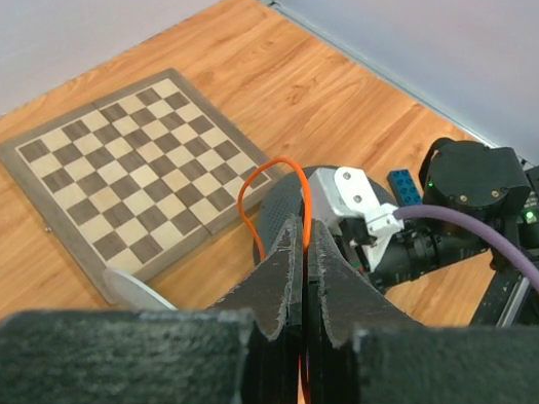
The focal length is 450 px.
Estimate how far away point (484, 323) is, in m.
0.602
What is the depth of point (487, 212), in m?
0.310
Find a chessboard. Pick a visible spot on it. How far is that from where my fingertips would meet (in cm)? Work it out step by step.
Where the fingertips would meet: pixel (305, 228), depth ≈ 14.9 cm
Chessboard: pixel (130, 171), depth ≈ 60.5 cm
Ahead = object depth - fingertip depth = 60.5 - 14.9 = 45.6 cm
Right of the fingertips ≈ -24.3 cm
Down from the fingertips ≈ -2.4 cm
Straight-line distance = sqrt(ahead^2 + right^2 + down^2) = sqrt(45.6^2 + (-24.3)^2 + (-2.4)^2) = 51.7 cm
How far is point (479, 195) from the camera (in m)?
0.304
